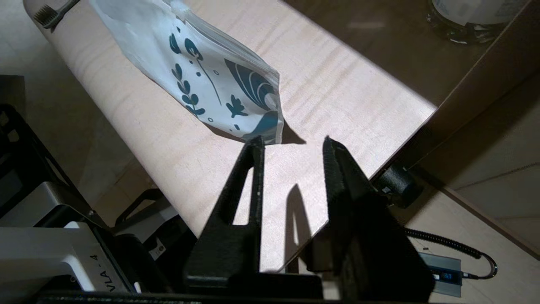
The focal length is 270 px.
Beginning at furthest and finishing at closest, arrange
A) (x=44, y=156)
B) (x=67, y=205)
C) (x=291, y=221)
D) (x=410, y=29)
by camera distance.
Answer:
(x=44, y=156) → (x=67, y=205) → (x=410, y=29) → (x=291, y=221)

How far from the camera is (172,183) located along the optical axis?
23.5 centimetres

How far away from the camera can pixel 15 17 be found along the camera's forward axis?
154.0cm

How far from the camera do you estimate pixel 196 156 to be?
23.4 cm

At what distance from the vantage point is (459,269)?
28.70 inches

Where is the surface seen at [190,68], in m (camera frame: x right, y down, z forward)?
(-0.054, -0.056, 0.181)

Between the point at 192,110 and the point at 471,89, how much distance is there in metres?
0.180

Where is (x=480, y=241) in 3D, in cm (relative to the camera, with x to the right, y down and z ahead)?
(57.6, 24.6, 74.7)

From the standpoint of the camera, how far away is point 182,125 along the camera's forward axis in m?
0.245

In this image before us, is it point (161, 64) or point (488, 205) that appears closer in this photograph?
point (161, 64)

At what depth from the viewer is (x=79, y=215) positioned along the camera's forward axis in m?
0.417

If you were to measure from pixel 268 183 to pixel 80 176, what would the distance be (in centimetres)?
126.6

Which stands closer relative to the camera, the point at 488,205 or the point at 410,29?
the point at 410,29

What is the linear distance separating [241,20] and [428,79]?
0.176 meters

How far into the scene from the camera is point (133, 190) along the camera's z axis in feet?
3.561

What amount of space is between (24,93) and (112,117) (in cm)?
157.0

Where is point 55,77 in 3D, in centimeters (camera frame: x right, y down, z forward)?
(-108.6, -37.6, 134.8)

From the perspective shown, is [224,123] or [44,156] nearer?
[224,123]

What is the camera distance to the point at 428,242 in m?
0.781

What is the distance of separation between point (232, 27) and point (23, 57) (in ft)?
5.848

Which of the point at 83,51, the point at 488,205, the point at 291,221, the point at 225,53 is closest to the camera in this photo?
the point at 225,53

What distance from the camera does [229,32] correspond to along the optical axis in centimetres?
26.3

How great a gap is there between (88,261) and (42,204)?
13.4cm
